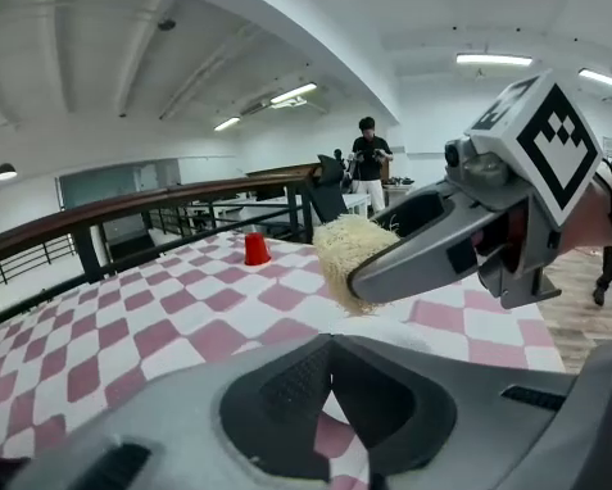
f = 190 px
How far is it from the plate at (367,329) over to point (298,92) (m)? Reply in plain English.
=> That's roughly 4.643m.
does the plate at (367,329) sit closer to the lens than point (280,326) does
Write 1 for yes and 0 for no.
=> 1
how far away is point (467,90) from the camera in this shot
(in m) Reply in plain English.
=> Estimated at 2.581m.
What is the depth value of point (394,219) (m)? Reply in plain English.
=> Maybe 0.184m.
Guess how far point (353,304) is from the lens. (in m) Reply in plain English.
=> About 0.127m from the camera.
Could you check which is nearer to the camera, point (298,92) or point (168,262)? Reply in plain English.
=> Point (168,262) is nearer the lens.
